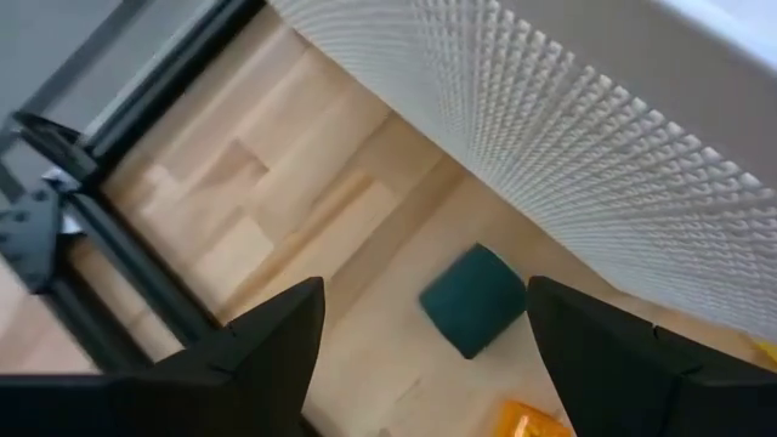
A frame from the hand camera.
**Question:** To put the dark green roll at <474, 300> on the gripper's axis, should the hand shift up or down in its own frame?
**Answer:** Down.

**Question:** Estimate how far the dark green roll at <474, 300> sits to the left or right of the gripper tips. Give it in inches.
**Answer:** 1.4 inches to the right.

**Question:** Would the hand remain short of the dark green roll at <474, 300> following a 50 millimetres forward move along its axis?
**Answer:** Yes.

